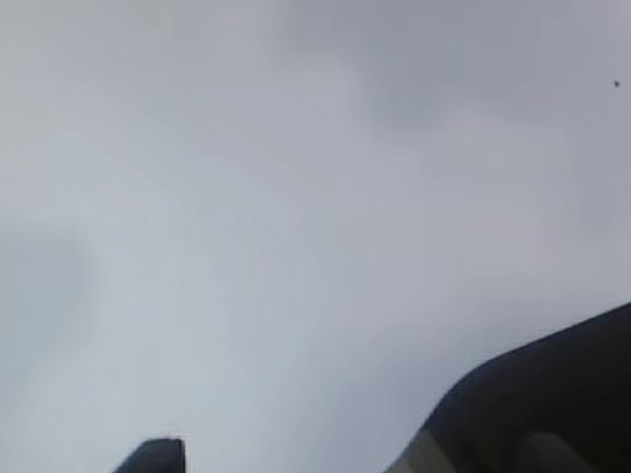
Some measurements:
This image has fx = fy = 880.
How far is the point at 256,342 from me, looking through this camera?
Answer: 28.9 cm.
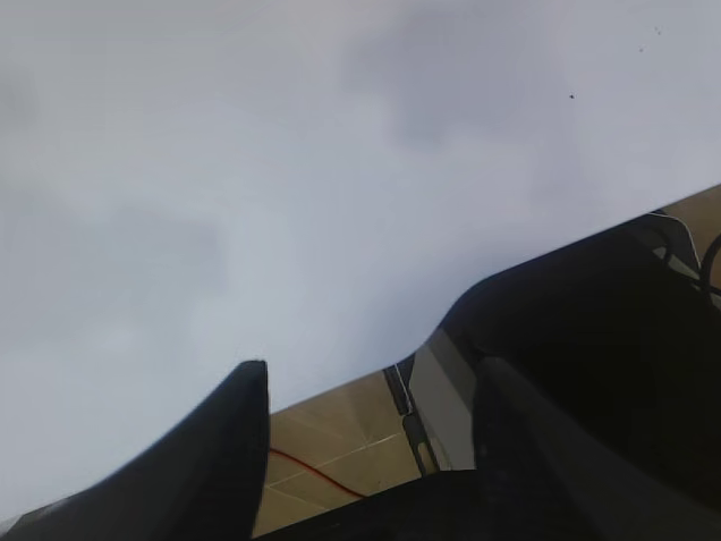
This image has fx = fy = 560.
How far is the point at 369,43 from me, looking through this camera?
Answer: 26.9 cm.
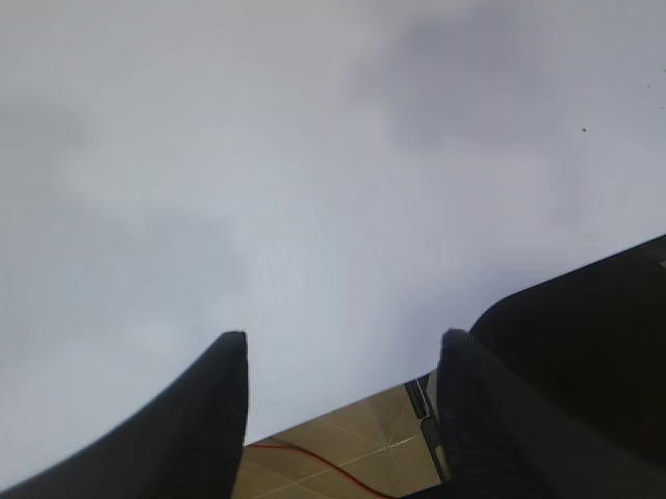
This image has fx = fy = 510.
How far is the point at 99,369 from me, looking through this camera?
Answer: 30.5 cm.
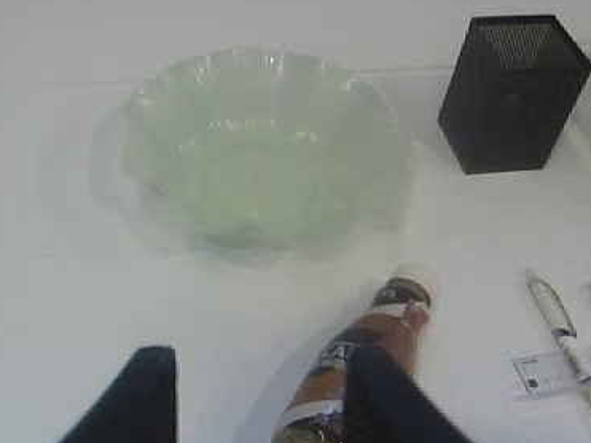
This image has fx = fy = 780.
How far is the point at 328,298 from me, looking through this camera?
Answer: 56.4 cm.
